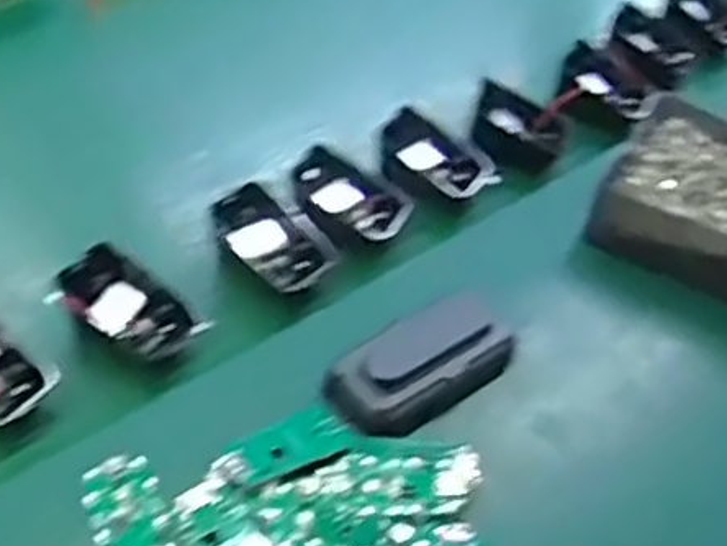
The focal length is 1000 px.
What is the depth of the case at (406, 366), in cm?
51.7
